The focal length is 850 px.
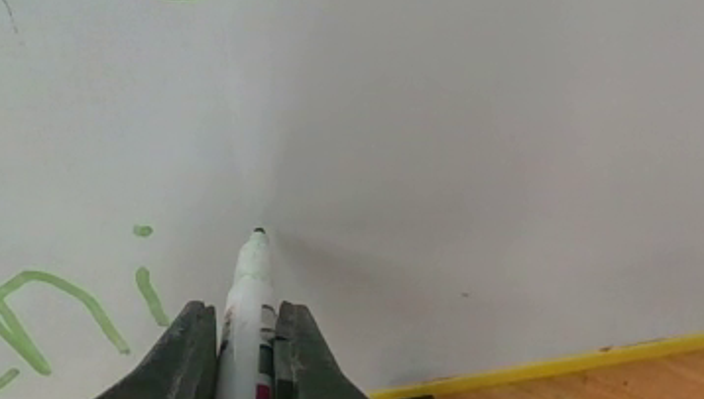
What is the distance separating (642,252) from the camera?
219mm

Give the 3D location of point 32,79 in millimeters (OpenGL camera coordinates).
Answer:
(-67, 25, -173)

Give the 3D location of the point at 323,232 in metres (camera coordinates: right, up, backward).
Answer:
(-0.007, -0.008, -0.202)

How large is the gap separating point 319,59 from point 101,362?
0.325 ft

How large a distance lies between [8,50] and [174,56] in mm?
34

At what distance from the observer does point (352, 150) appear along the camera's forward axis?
0.192 meters

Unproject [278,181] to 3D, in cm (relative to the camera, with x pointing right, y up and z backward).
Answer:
(-1.7, 0.4, -19.3)

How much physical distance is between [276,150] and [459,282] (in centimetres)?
6.1

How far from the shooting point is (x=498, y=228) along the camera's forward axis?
8.22 inches

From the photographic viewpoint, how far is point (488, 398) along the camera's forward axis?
26.0 cm

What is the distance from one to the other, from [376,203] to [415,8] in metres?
0.048

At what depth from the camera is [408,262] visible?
0.691ft

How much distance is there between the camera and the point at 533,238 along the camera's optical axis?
0.695ft

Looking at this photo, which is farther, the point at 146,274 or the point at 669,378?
the point at 669,378

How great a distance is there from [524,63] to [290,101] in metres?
0.051

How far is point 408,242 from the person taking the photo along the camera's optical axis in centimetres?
20.8

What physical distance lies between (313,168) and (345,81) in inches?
0.87

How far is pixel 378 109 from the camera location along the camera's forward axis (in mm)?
187

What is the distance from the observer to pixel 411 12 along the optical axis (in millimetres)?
176
